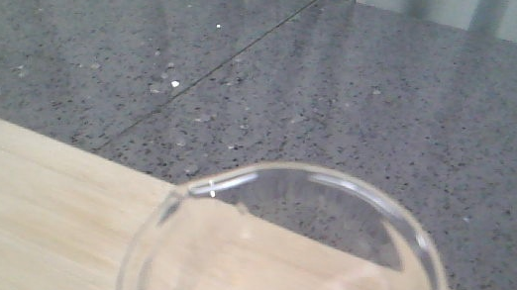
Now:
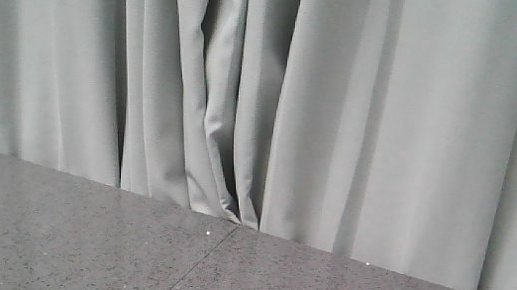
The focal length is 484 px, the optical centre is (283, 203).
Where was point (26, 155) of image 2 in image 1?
out of view
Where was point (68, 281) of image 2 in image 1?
[72, 42]
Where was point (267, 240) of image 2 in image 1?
[370, 11]
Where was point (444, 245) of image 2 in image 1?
out of view
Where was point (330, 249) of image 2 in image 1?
[465, 27]
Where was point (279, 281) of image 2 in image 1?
[395, 60]
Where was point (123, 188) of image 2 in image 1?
out of view
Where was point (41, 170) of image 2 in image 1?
out of view
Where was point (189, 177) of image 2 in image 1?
out of view
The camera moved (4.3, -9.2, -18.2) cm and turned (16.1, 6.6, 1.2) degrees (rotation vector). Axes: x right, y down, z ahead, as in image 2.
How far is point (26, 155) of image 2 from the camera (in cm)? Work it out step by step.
Match in image 1: out of view, so can't triangulate
Estimated depth ~ 77.8 cm
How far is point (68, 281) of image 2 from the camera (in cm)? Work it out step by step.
Match in image 1: (72, 42)
Lens distortion: small
Corrected for the turn = (72, 42) rotated by (-16.1, -6.6, -1.2) degrees = (13, 184)
Parallax in y = 184 - 281 = -97 px
Pixels from centre = 184 - 203 = -19 px
Depth = (focal length * move down - pixels from centre * move ahead) / parallax = (484 * (-9.2) - (-19) * (-18.2)) / (-97) = (-4452.8 - 345.8) / (-97) = -4798.6 / (-97) = 49.5 cm
